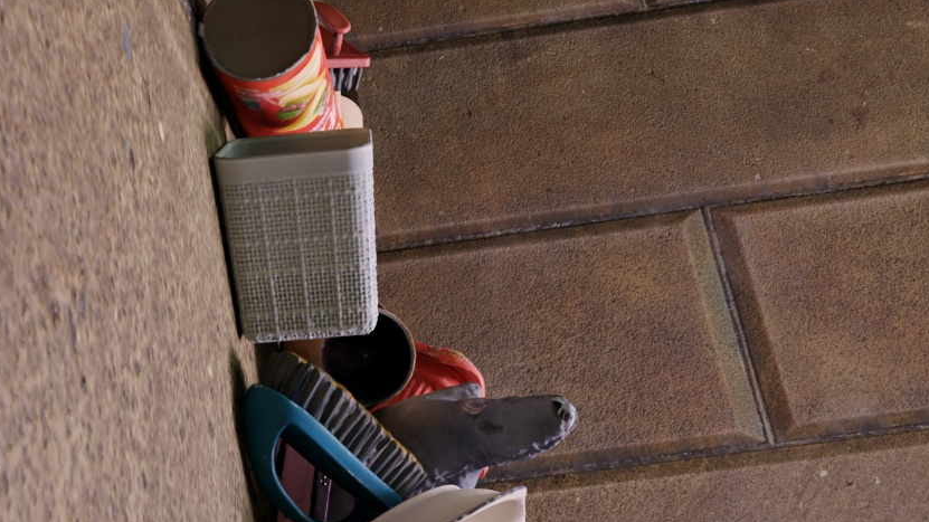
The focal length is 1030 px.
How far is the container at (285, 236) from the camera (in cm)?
60.9
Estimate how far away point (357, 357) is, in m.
0.662
